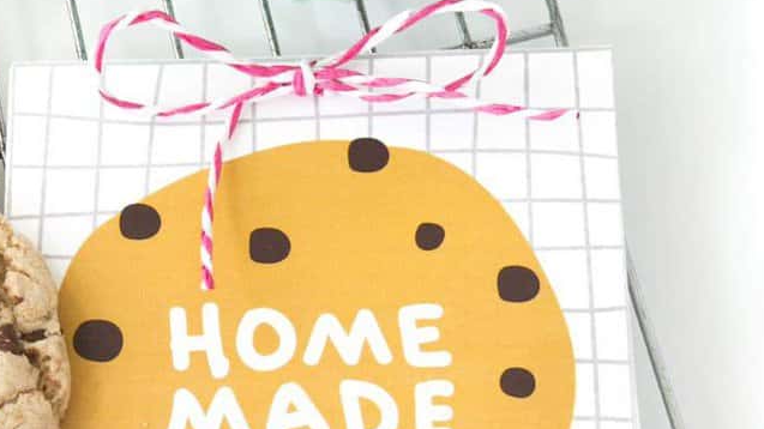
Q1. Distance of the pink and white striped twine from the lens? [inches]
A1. It's roughly 21.3 inches from the lens.

